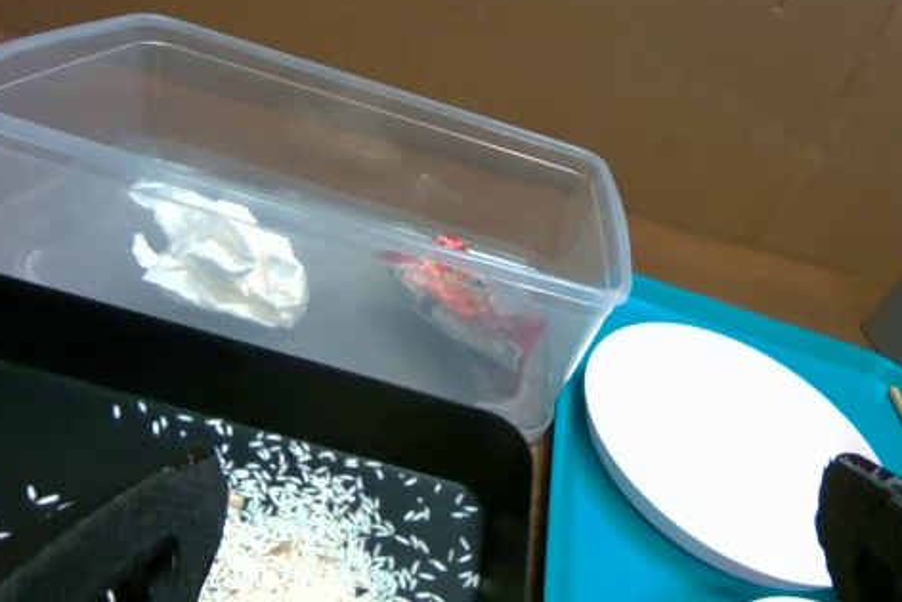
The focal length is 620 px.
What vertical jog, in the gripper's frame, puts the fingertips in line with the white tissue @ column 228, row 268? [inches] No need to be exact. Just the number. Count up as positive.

-2

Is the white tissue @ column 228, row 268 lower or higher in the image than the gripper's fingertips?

higher

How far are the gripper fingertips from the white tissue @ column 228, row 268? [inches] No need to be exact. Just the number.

9

